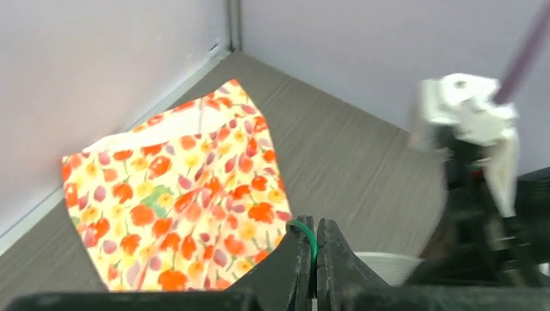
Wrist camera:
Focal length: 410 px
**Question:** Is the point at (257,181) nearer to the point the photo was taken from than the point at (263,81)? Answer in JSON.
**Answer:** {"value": true}

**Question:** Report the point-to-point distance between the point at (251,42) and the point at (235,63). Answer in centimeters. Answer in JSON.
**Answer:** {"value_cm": 6.8}

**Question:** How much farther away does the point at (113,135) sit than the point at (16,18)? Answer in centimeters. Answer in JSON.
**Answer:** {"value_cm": 19.9}

